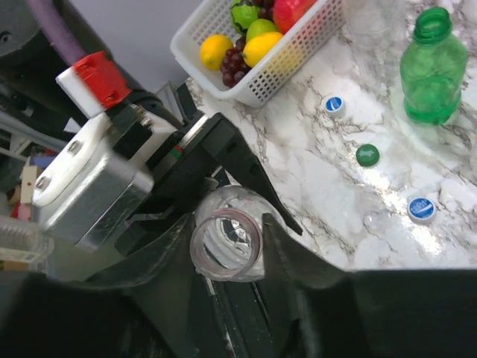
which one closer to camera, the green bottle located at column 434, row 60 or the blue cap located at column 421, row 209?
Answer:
the green bottle
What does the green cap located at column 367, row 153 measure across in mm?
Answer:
approx. 29 mm
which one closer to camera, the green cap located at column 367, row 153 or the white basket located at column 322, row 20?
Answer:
the green cap
